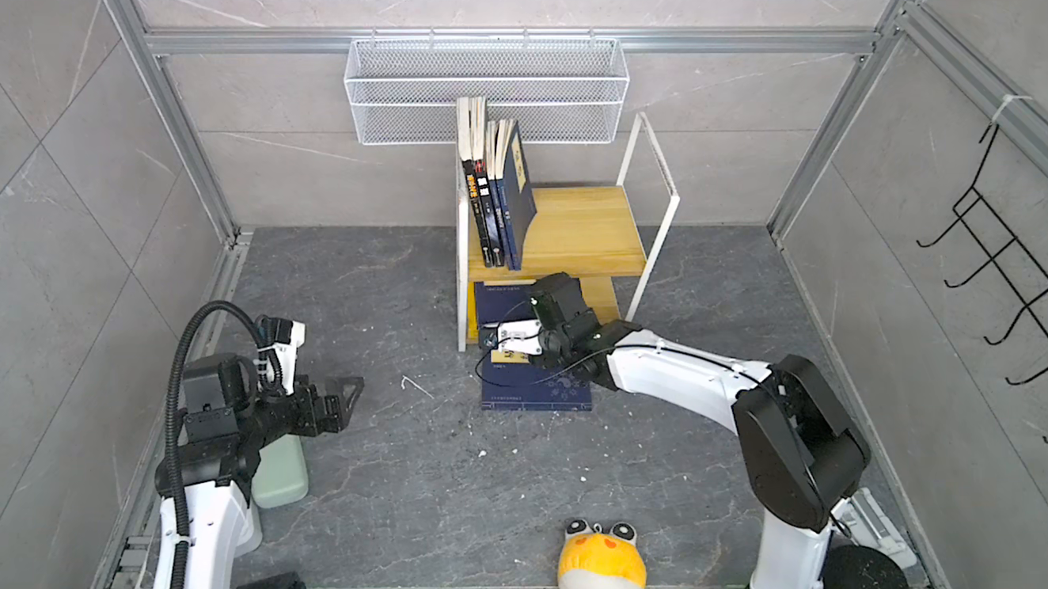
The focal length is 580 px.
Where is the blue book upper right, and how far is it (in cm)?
(498, 131), 81.6 cm
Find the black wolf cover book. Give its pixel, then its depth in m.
(486, 194), 0.777 m
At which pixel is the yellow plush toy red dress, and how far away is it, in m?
(601, 570), 0.736 m
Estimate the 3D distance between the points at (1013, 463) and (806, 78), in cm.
65.5
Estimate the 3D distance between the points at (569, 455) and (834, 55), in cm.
80.8
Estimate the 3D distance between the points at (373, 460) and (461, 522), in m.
0.169
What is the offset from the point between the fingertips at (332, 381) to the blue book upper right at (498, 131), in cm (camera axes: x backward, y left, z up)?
-1.3, -23.1, 35.0
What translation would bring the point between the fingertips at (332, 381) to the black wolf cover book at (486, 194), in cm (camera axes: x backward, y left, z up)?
2.5, -21.3, 25.6
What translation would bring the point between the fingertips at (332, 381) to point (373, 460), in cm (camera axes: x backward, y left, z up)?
-10.4, -3.7, -14.3
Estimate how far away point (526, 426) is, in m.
0.951
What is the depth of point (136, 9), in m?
0.898
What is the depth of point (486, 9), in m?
0.909
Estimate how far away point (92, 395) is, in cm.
79.9
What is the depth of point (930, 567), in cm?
86.0
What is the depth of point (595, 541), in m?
0.766
